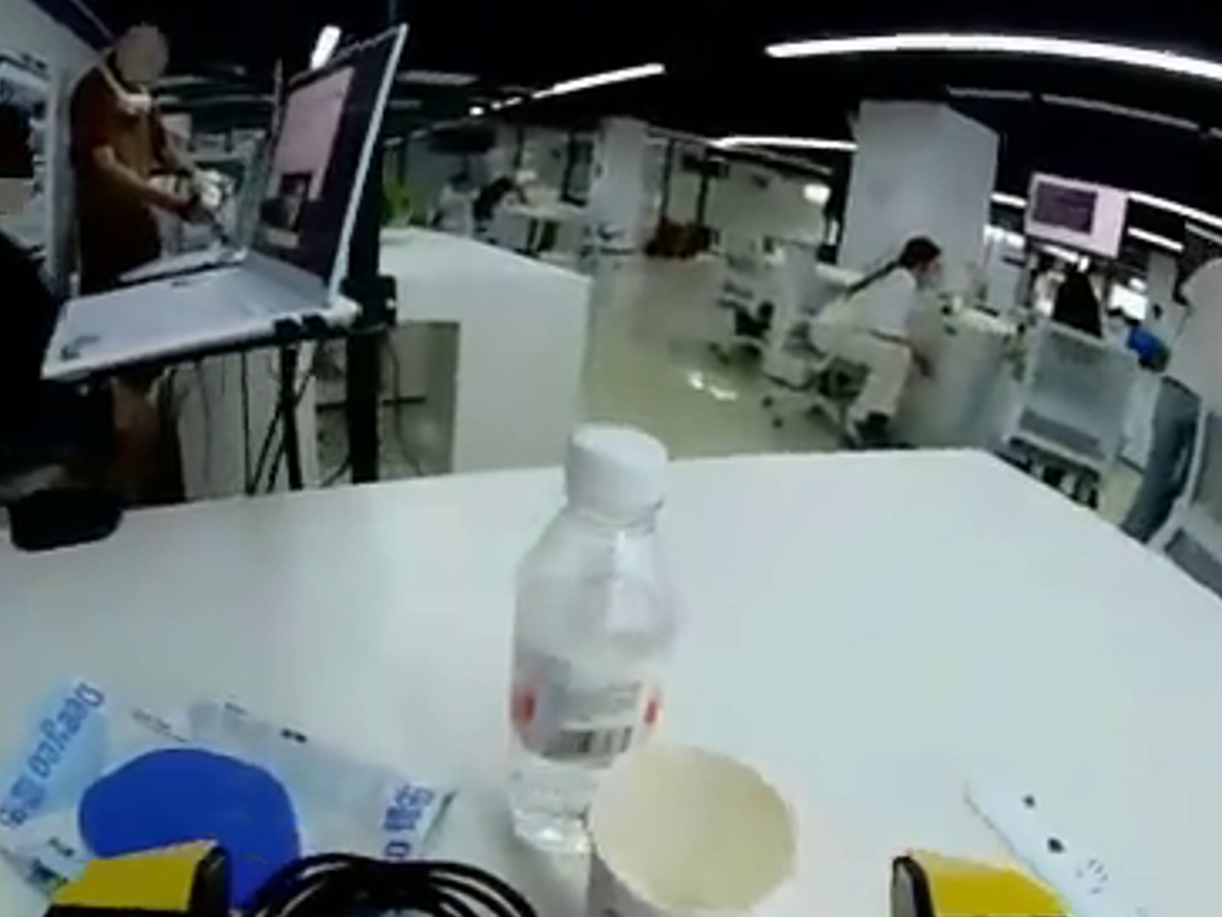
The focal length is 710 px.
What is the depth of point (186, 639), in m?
0.38
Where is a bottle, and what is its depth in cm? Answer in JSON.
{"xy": [592, 613], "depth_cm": 22.6}
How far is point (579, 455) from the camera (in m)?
0.22
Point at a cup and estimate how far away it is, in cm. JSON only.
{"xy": [696, 838], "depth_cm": 20.9}
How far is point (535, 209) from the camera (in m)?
4.96
